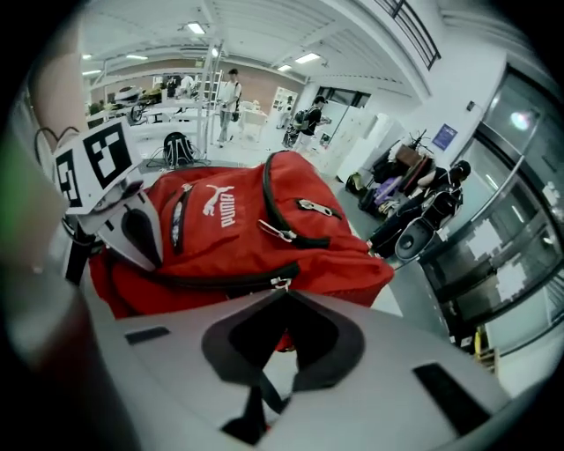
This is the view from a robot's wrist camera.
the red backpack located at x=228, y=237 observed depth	0.17 m
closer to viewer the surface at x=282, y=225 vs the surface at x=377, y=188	the surface at x=282, y=225
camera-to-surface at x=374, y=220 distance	2.14 m
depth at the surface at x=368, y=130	2.14 m
